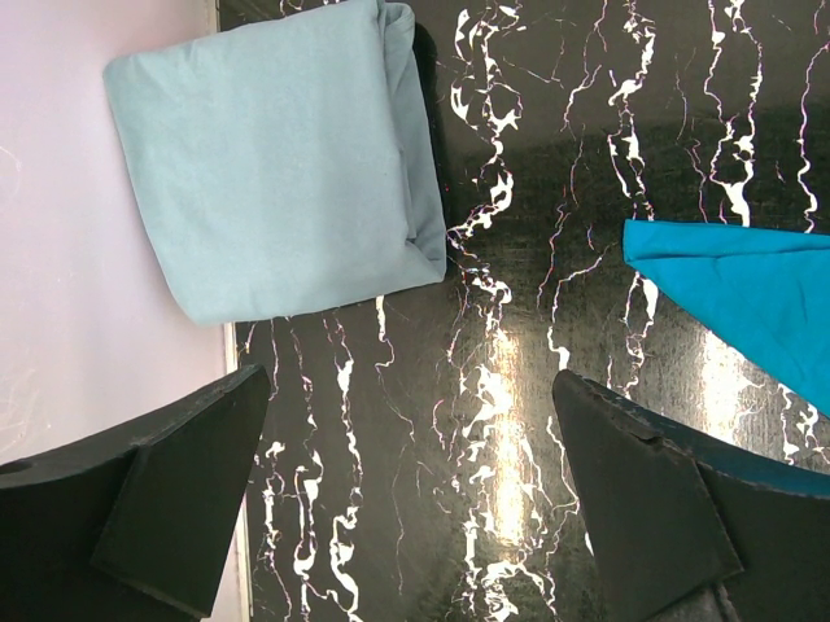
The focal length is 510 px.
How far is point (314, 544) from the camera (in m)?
0.451
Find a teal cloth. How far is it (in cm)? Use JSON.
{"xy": [275, 136], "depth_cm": 35.6}
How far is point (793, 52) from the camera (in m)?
0.302
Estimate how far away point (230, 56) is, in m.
0.369
